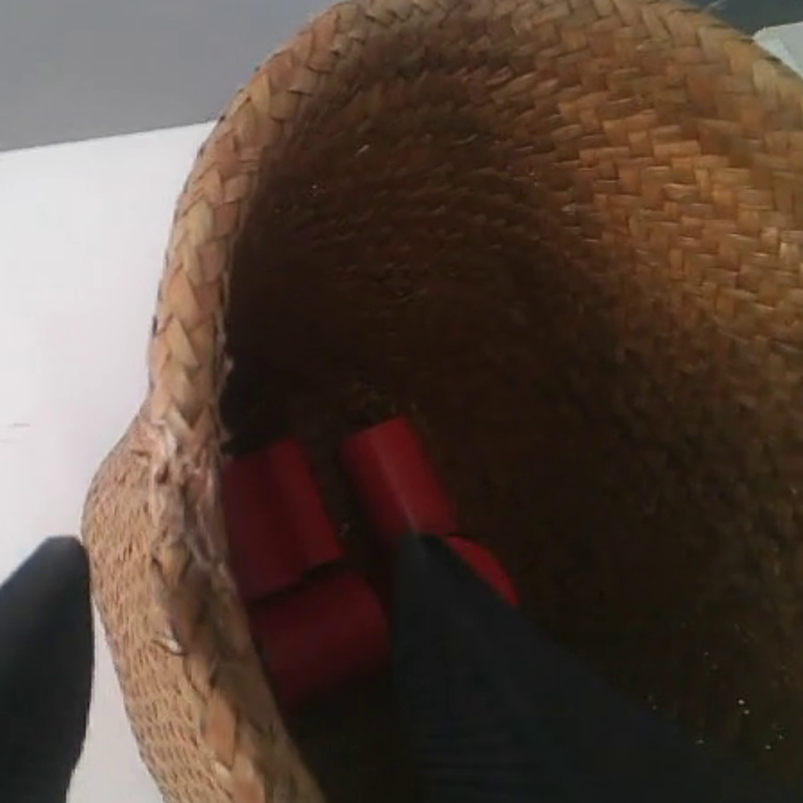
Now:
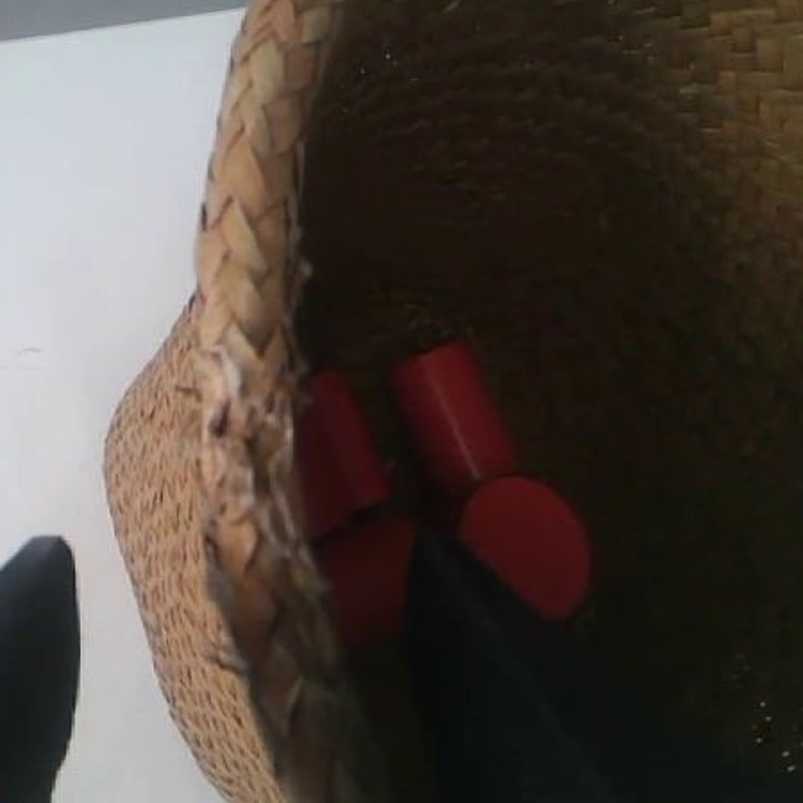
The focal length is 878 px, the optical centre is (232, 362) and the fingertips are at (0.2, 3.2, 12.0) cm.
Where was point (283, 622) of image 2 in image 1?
[207, 617]
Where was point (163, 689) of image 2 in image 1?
[134, 730]
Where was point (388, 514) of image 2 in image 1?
[344, 571]
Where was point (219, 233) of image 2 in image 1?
[163, 339]
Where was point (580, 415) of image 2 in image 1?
[509, 482]
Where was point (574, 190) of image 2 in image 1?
[488, 287]
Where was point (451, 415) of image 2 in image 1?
[395, 482]
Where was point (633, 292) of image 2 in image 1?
[546, 373]
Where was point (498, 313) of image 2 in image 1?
[434, 391]
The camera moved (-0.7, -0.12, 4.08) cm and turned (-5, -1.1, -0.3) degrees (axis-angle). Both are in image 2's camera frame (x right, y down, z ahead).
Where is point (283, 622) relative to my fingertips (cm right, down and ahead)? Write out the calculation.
In image 1: (207, 617)
Lens distortion: small
With the camera's turn undone = (207, 617) rotated by (5, 1.1, 0.3) degrees = (223, 536)
Disparity in y = 536 - 622 = -86 px
Pixels from centre = 536 - 362 = 174 px
Depth = (focal length × move down - pixels from centre × move ahead) / disparity = (878 × (-0.12) - 174 × 4.08) / (-86) = (-105.36 - 709.92) / (-86) = -815.28 / (-86) = 9.5 cm
Right of the camera = (x - centre x) × depth / focal length = (283 - 232) × 9.5 / 878 = 0.6 cm
Down from the camera = (y - centre y) × depth / focal length = (622 - 362) × 9.5 / 878 = 2.8 cm
From the fingertips = (right, down, depth) - fingertips = (0.6, 2.8, 9.5) - (0.2, 3.2, 12.0) = (0.4, -0.4, -2.5) cm
Would the fingertips close on that exact spot? maybe
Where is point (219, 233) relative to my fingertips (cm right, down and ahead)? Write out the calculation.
In image 1: (163, 339)
Lens distortion: small
With the camera's turn undone = (163, 339) rotated by (5, 1.1, 0.3) degrees = (180, 262)
Disparity in x = 180 - 219 = -39 px
Pixels from centre = 180 - 232 = -52 px
Depth = (focal length × move right - pixels from centre × move ahead) / disparity = (878 × (-0.7) - (-52) × 4.08) / (-39) = (-614.6 - (-212.16)) / (-39) = -402.44 / (-39) = 10.3 cm
Right of the camera = (x - centre x) × depth / focal length = (219 - 232) × 10.3 / 878 = -0.2 cm
Down from the camera = (y - centre y) × depth / focal length = (233 - 362) × 10.3 / 878 = -1.5 cm
From the fingertips = (right, down, depth) - fingertips = (-0.2, -1.5, 10.3) - (0.2, 3.2, 12.0) = (-0.4, -4.7, -1.7) cm
Would the fingertips close on that exact spot? no
